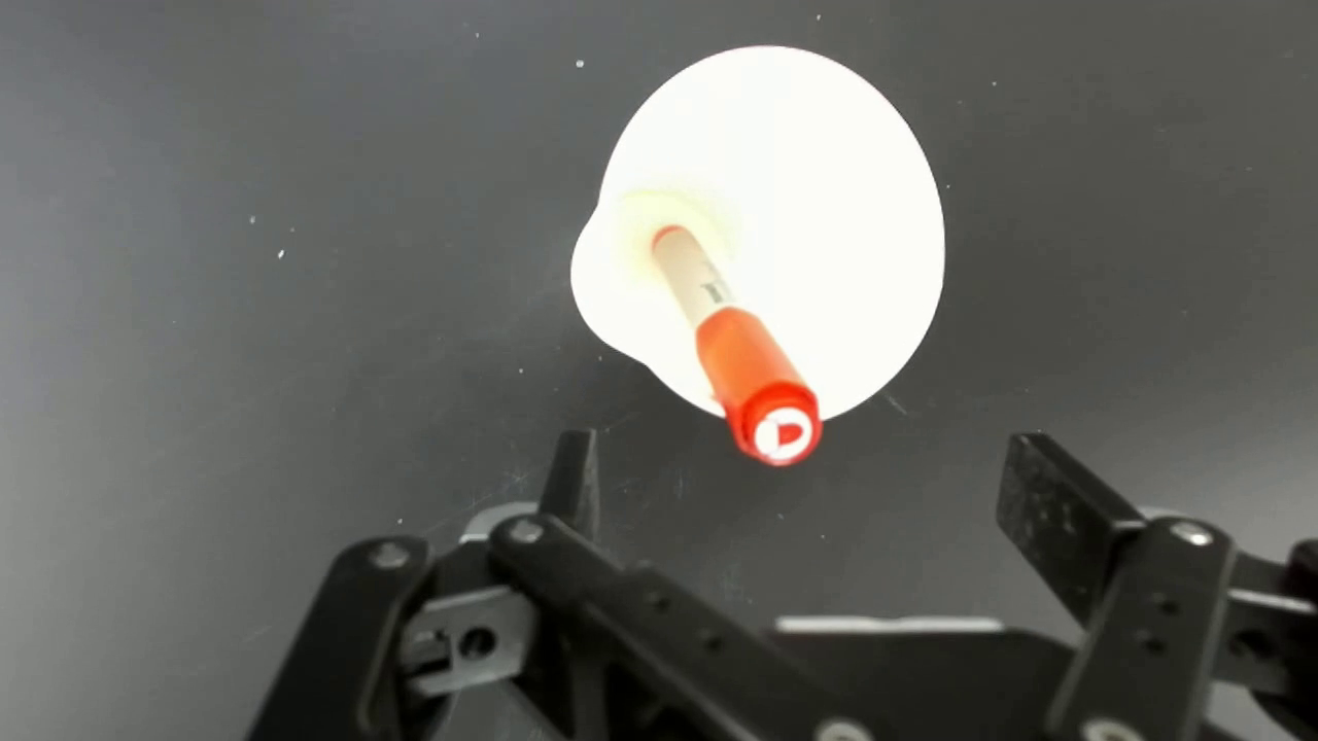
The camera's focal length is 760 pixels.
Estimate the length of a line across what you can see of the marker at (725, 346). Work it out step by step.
Real size ~ 1.7 cm
Edge pixels: (699, 360), (765, 328)
Size in pixels = sqrt((765 - 699)**2 + (360 - 328)**2) = 73 px
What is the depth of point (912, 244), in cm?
18.7
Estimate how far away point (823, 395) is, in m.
0.187
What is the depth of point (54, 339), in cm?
22.4
